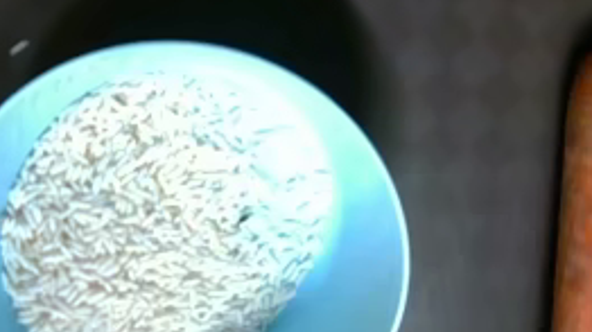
Between the point at 19,116 and the point at 175,236, the lens is nearest to the point at 19,116.
From where the picture was taken, the point at 498,161 is about 23 cm away.
The point at 37,50 lies at roughly 21 cm from the camera.
The point at 367,64 sits 22 cm from the camera.
In camera coordinates, the point at 211,1 has a depth of 21 cm.
The distance between the lens and the point at 118,186 is 21 cm.
Between the point at 118,186 and the point at 498,161, the distance is 12 cm.
From the point at 367,64 to the point at 37,50 it is 10 cm.
